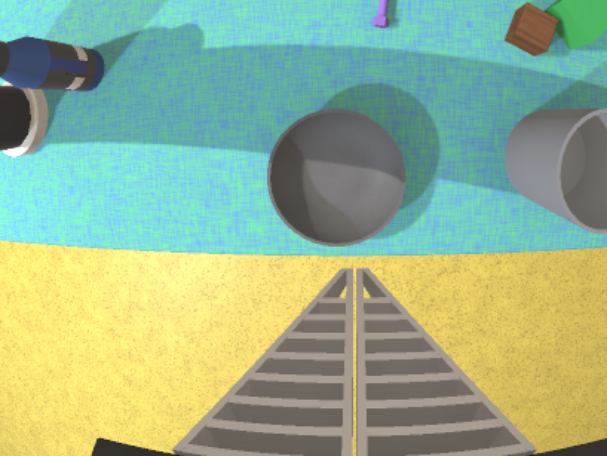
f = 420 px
The bottle near (x=40, y=64) is at a depth of 0.284 metres.
Between the block near (x=582, y=14) and the point at (x=297, y=308), the one closer to the camera is the block near (x=582, y=14).
A string stretched from the bowl near (x=336, y=177) to the bottle near (x=40, y=64) would measure 0.278 metres.
The estimated depth of the mug near (x=589, y=167) from the camera is 0.313 metres.
The 3D distance between the cube near (x=532, y=30) and the block near (x=582, y=14) comes to 0.049 metres.
The distance from the camera to the point at (x=14, y=373) exceeds that to the point at (x=356, y=0) by 1.151 metres.
